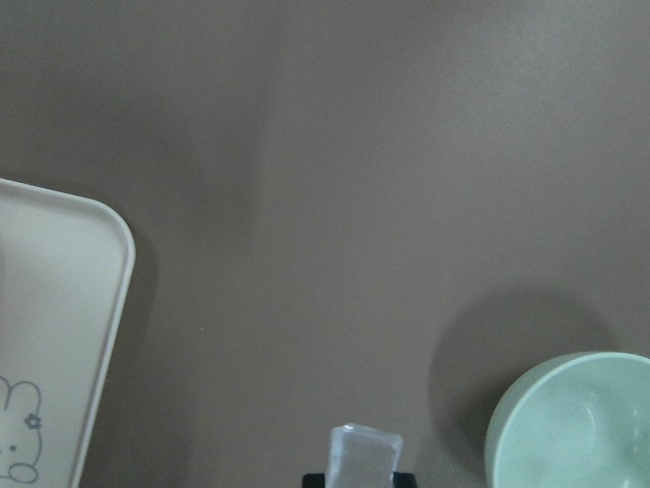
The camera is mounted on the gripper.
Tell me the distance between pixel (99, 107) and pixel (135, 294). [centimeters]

12 cm.

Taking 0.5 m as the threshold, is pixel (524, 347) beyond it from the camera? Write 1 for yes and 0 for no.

0

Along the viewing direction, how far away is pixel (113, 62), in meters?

0.30 m.

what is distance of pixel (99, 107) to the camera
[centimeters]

30 cm.

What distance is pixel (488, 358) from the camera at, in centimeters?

32 cm.

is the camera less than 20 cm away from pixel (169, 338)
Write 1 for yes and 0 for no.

0

